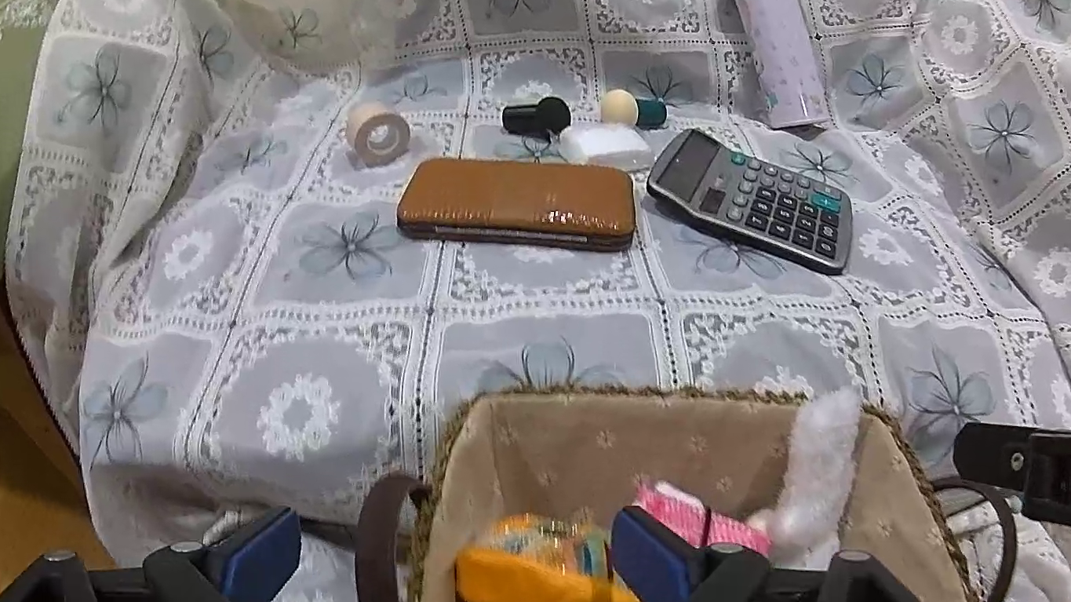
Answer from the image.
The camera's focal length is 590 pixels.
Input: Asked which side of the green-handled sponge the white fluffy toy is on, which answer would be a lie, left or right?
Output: left
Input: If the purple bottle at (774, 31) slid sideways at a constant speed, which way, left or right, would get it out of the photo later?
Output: left
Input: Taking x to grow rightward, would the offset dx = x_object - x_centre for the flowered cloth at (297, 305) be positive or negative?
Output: negative
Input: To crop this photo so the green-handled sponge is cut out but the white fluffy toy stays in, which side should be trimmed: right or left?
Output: left
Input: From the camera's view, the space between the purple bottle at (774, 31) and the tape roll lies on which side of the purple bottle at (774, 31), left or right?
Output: left
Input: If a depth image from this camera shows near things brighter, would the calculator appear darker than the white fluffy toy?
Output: yes
